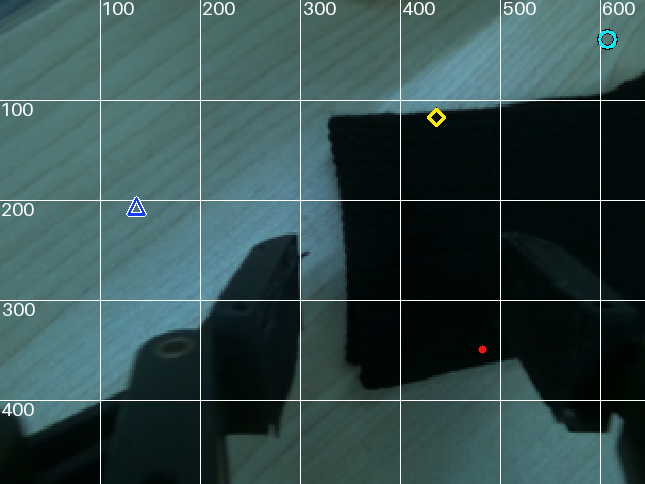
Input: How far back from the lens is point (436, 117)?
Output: approximately 13.5 cm
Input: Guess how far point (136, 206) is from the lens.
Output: approximately 13.8 cm
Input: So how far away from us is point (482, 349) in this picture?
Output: approximately 11.8 cm
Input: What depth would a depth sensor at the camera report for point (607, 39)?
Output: approximately 13.9 cm
